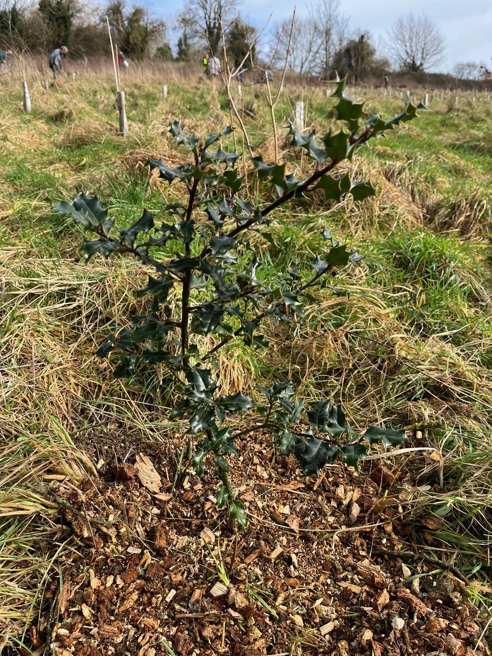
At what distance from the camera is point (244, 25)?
8656mm

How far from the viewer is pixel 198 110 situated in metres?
8.02

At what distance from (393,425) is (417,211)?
8.54 feet

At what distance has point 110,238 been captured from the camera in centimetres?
90

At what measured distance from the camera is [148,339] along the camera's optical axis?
1.14 metres

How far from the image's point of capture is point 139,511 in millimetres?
1546

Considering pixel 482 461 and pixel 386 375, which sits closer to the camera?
pixel 482 461

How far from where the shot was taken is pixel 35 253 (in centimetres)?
264

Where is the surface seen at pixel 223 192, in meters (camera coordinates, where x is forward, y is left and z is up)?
(3.24, 0.17, 1.04)

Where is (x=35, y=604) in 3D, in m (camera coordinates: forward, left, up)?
(1.32, 0.66, -0.86)

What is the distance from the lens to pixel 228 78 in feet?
9.88

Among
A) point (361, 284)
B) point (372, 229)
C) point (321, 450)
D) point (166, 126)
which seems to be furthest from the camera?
point (166, 126)

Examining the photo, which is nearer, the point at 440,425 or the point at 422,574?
the point at 422,574

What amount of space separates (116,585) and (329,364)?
4.49ft

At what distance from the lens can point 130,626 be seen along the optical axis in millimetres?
1250

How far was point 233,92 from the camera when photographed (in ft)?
32.0

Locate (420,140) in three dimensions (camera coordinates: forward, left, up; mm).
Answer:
(7996, -3281, 3539)

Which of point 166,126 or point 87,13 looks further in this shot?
point 87,13

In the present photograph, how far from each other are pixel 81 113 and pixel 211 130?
2585 millimetres

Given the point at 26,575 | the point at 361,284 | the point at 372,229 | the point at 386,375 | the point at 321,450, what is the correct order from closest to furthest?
the point at 321,450 < the point at 26,575 < the point at 386,375 < the point at 361,284 < the point at 372,229

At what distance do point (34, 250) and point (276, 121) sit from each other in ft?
16.6

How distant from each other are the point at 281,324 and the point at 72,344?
113 centimetres

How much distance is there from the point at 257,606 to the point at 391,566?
49 centimetres
